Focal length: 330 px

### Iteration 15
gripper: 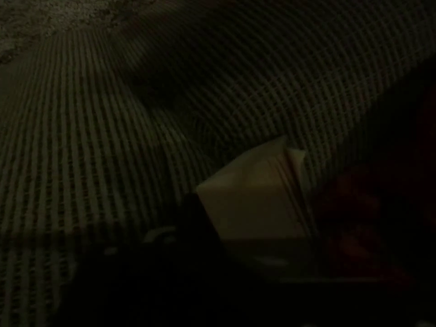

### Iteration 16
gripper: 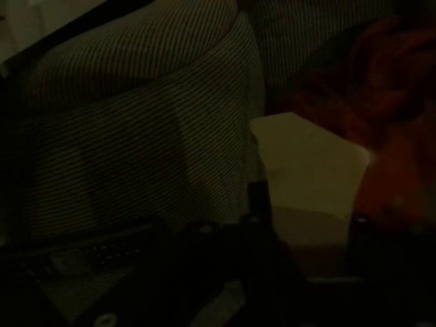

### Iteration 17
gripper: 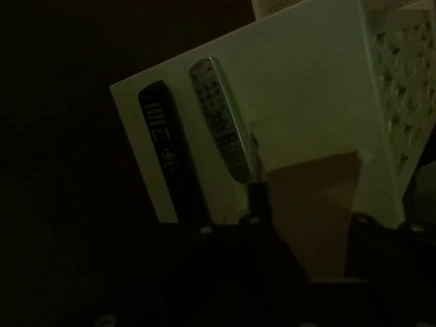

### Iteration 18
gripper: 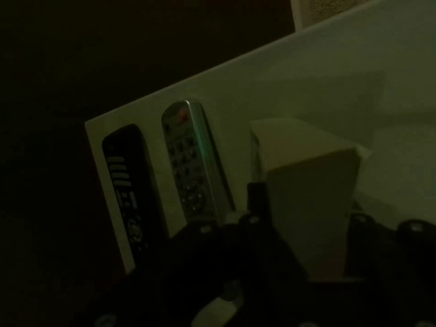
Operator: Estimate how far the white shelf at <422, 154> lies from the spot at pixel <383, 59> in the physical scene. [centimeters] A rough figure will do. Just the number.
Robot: 5
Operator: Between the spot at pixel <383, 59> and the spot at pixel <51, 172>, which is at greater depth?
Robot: spot at pixel <51, 172>
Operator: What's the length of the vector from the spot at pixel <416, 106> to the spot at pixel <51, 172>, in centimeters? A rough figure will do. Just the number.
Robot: 41
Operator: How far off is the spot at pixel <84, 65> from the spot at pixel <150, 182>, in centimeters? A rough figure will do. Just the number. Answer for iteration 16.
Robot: 13
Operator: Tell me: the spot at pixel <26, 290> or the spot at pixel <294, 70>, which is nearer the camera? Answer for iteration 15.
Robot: spot at pixel <26, 290>
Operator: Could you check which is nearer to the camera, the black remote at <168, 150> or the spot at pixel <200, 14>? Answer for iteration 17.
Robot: black remote at <168, 150>
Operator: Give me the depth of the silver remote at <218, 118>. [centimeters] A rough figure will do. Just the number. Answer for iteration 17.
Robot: 43
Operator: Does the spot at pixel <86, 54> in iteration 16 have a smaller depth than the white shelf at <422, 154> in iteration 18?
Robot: No.
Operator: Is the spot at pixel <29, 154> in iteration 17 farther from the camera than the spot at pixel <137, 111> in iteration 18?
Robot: Yes.
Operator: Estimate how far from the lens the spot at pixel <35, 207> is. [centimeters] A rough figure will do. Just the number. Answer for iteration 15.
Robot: 15
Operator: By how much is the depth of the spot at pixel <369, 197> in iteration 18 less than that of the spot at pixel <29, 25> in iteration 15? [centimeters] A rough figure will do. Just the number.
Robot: 29
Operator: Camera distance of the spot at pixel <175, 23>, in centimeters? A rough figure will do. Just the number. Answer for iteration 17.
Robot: 73
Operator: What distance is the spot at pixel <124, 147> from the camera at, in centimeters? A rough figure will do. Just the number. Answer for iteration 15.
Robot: 18
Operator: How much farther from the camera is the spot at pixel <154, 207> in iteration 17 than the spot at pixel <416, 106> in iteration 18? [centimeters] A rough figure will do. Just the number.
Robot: 47
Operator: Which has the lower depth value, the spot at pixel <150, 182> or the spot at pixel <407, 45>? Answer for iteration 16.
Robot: spot at pixel <150, 182>
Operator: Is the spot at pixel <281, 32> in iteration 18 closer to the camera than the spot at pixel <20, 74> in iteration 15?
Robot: No.
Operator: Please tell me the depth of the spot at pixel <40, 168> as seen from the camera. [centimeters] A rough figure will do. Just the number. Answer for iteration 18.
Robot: 42
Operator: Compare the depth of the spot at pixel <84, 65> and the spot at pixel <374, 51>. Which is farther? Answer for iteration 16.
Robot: spot at pixel <374, 51>
